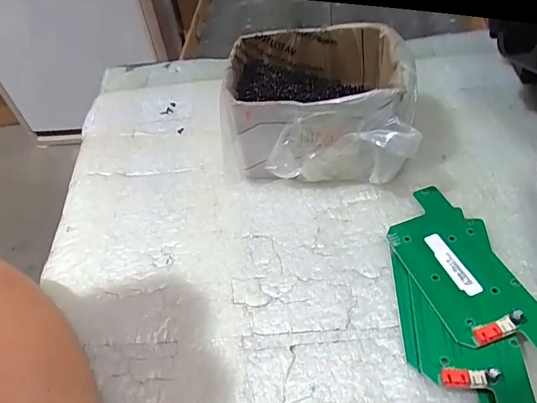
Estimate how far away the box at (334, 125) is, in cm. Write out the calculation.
Edges: (220, 100), (416, 100)
Real size ≈ 15.3 cm
Size in pixels = 416 - 220 = 196 px
Focal length ≈ 460 px
Depth = focal length × real size / size in pixels = 460 × 15.3 / 196 = 35.9 cm
